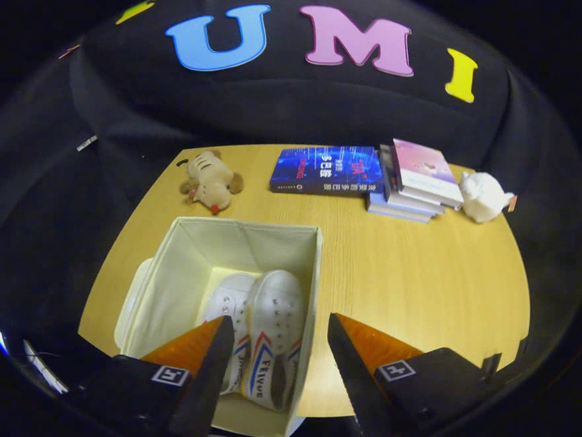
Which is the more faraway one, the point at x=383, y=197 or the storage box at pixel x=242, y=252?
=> point at x=383, y=197
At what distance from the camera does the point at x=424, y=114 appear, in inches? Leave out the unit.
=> 23.5
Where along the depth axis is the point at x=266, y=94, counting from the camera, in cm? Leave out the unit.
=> 61.7
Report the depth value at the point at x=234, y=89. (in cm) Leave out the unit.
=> 60.0
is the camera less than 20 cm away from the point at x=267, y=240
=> No.
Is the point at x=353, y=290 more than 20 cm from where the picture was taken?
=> Yes.
